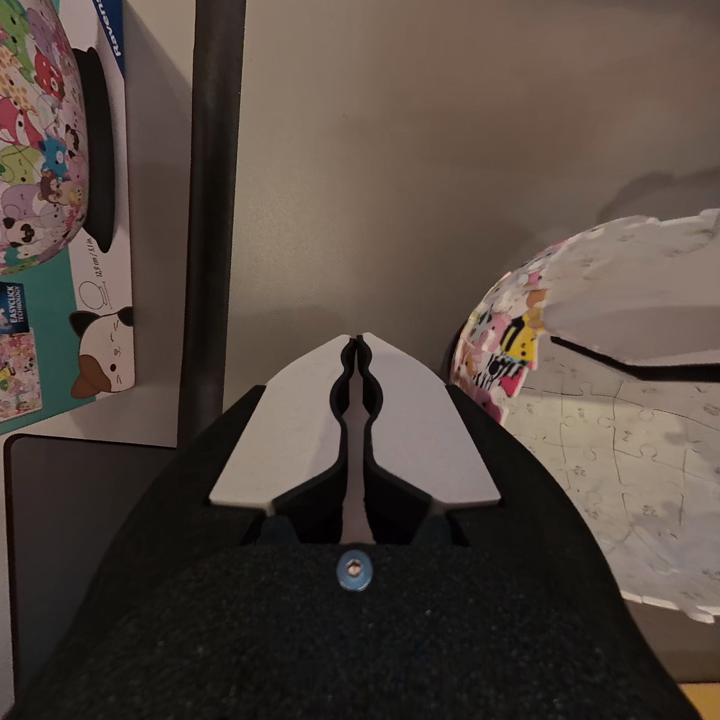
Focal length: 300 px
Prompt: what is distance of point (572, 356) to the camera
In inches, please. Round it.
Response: About 6 in.

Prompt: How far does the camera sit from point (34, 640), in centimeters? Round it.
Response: About 19 cm.

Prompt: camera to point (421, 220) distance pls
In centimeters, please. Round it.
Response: About 17 cm.

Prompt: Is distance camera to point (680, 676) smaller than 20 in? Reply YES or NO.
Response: YES.

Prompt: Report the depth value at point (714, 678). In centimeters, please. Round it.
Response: About 22 cm.

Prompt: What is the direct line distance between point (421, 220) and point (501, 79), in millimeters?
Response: About 80 mm.

